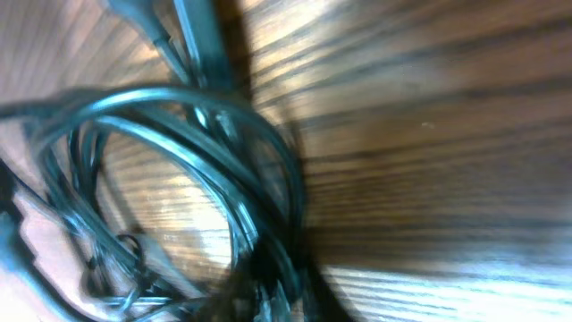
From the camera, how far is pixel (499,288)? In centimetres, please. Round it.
7 cm

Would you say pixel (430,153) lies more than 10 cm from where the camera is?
no

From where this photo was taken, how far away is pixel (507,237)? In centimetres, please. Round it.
7 cm

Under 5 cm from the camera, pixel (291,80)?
no

